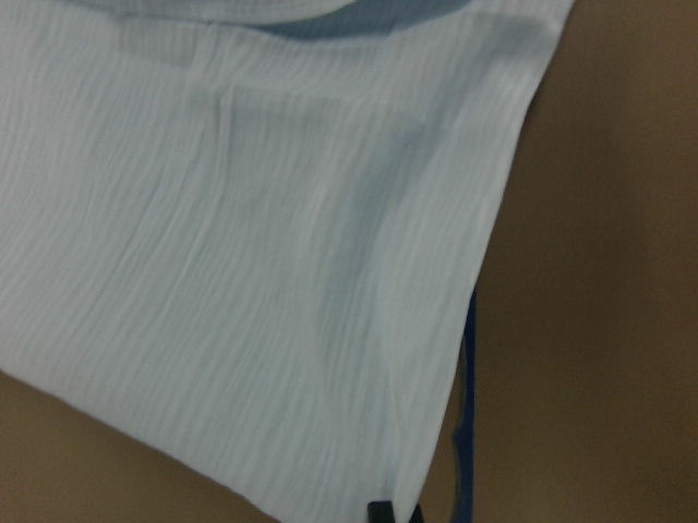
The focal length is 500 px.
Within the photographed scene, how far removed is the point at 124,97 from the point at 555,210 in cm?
19.9

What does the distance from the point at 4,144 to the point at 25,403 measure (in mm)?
128

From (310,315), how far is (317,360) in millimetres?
19

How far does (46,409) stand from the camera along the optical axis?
0.245 metres

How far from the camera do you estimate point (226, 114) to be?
228 millimetres

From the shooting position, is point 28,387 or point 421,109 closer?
point 421,109

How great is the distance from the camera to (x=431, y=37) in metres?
0.213

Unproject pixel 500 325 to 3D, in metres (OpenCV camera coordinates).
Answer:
(0.063, 0.027, 0.211)

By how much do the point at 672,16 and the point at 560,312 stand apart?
12.5 centimetres

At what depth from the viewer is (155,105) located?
0.233m

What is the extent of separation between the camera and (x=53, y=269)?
0.796ft

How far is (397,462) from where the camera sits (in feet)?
0.615

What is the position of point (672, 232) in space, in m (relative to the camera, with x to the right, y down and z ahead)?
(0.128, -0.011, 0.200)

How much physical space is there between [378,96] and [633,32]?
10.4 cm

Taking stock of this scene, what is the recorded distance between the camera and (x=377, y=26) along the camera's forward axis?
21.8cm

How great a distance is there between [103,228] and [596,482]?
0.801ft

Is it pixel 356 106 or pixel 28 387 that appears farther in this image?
pixel 28 387

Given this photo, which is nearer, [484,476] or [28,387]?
[484,476]

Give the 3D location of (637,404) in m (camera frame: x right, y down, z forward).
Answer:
(0.116, 0.059, 0.203)

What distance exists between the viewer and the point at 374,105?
0.216 meters

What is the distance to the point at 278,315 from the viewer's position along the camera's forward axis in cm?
22.6
